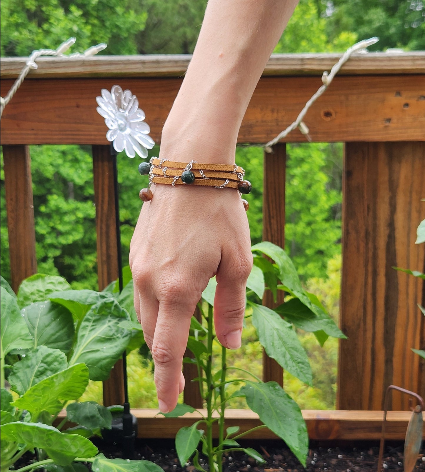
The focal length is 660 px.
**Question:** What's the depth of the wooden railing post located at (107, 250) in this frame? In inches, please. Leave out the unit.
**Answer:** 55.4

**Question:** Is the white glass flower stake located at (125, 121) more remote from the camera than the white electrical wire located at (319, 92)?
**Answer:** No.

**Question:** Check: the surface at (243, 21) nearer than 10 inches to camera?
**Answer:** No.

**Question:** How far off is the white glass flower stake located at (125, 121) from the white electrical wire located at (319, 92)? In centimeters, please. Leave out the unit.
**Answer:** 40.4

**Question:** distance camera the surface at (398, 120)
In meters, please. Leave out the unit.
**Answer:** 1.307

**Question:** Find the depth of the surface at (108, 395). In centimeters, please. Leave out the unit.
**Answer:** 144.7

